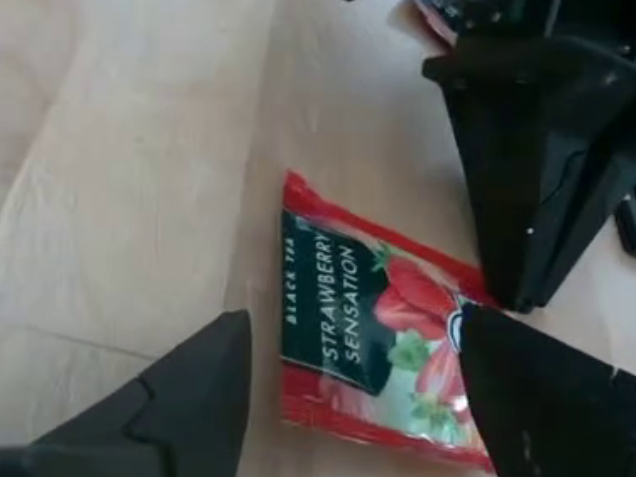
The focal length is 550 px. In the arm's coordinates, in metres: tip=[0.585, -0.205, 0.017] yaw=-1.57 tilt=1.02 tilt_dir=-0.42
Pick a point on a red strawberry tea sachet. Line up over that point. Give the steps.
Red strawberry tea sachet: pixel (366, 313)
Spot straight below the gripper: (338, 328)
Error right in the image: about 0.007 m
Error up in the image: about 0.005 m
Image right, in the arm's axes = (cos(yaw), sin(yaw)) = (cos(-1.57), sin(-1.57)) = (0.001, -1.000)
Image up, in the arm's axes = (-sin(yaw), cos(yaw)) = (1.000, 0.001)
Move = error right * image right + error up * image up = 0.007 * (0.001, -1.000) + 0.005 * (1.000, 0.001) = (0.005, -0.007) m
Target = tip + move = (0.585, -0.205) + (0.005, -0.007) = (0.590, -0.212) m
Distance to move = sqrt(0.005^2 + (-0.007)^2) = 0.009 m
Lined up already (within 0.02 m)? 0.009 < 0.02, so yes
